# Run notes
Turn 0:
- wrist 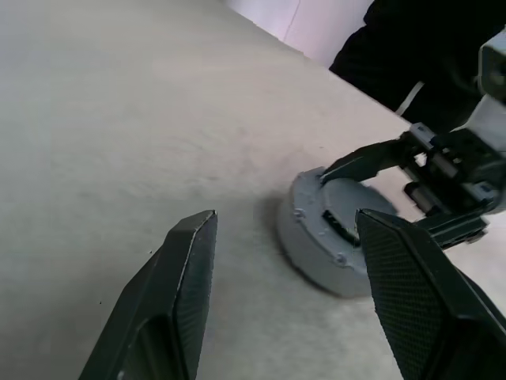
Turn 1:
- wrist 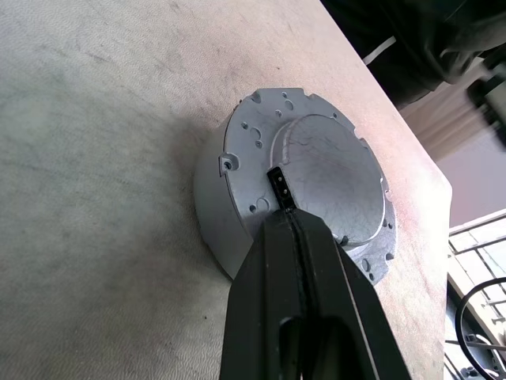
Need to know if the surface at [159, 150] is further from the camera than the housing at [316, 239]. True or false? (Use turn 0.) true
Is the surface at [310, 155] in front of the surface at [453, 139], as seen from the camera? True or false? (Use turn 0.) false
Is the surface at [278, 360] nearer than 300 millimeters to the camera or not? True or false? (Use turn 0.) true
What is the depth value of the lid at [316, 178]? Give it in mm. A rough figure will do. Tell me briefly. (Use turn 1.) Approximately 116 millimeters.
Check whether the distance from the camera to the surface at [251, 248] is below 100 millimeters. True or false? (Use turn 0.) false
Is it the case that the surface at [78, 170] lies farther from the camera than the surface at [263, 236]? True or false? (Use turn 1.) true
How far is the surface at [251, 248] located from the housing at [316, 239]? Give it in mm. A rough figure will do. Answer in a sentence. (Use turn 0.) The distance is about 40 millimeters.
